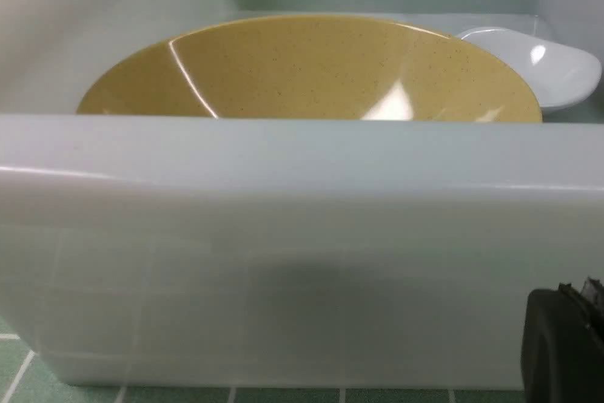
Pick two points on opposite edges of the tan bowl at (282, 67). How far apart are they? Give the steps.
Actual span ≈ 20.6 cm
Edge pixels: (116, 64), (512, 69)
Apparent span = √((512 − 116)² + (69 − 64)²) = 396 px
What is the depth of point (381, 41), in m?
0.353
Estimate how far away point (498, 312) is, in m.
0.171
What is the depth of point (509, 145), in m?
0.135
